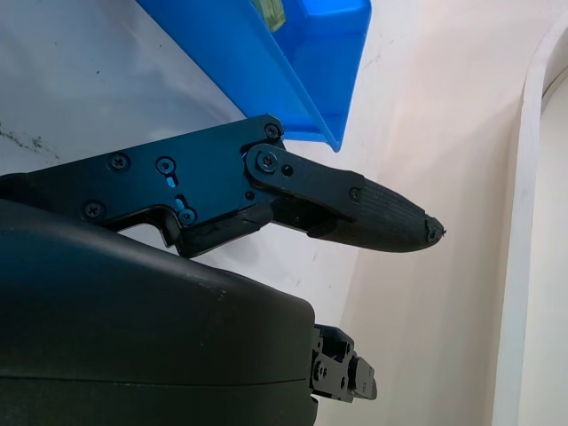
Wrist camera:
Measured from the camera, the surface at column 122, row 90 is 203 millimeters away.
Judging by eye, the tray @ column 265, row 71 is 223 millimeters from the camera.
The surface at column 153, row 186 sits 77 millimeters from the camera.
